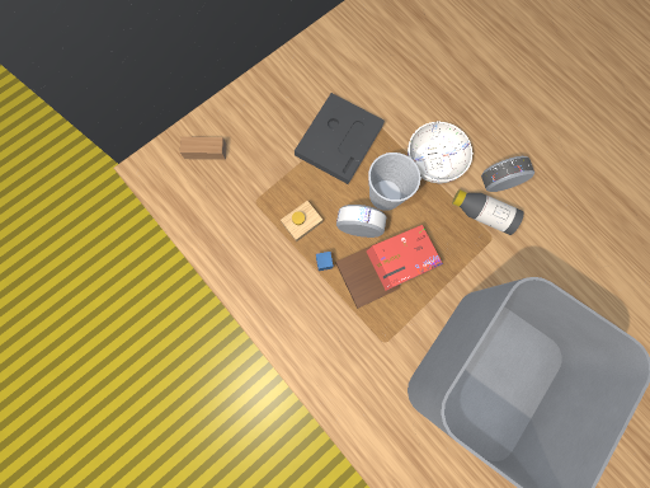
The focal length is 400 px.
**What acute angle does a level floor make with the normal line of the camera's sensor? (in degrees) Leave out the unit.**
78

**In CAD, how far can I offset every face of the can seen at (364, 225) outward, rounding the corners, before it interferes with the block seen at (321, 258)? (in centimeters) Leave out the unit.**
4.4

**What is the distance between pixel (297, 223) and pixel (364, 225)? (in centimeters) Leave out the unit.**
12.7

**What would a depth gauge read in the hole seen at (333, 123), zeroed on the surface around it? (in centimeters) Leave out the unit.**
1.0

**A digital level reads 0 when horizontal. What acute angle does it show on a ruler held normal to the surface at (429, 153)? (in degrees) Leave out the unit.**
90

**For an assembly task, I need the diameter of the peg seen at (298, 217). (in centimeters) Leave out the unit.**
2.3

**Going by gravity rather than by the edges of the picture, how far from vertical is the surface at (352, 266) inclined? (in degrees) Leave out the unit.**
90

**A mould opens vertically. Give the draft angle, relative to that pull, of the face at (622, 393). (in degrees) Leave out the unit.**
0

